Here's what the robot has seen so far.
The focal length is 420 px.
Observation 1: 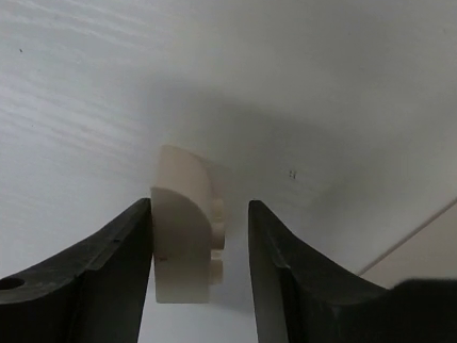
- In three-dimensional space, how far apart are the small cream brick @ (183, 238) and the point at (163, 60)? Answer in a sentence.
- From the small cream brick @ (183, 238) to the point at (163, 60) it is 6.0 cm.
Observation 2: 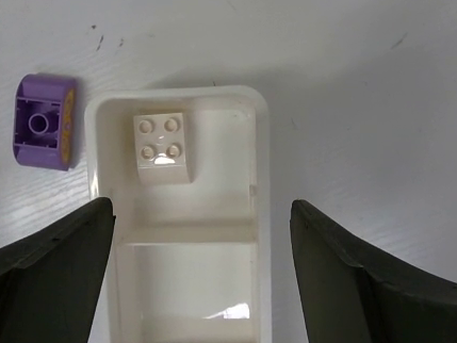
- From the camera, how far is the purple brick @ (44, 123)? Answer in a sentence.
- Seen from the camera, the purple brick @ (44, 123) lies at a depth of 27.2 cm.
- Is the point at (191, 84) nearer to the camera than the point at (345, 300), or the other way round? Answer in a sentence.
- Out of the point at (345, 300) and the point at (191, 84), closest to the camera is the point at (345, 300).
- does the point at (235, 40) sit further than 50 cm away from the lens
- No
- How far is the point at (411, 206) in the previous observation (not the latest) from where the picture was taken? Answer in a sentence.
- The camera sees the point at (411, 206) in the previous observation (not the latest) at a depth of 16.9 cm.
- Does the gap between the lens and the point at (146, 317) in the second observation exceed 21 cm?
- Yes
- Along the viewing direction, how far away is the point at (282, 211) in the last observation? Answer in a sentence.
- The image puts the point at (282, 211) in the last observation at a depth of 28.8 cm.
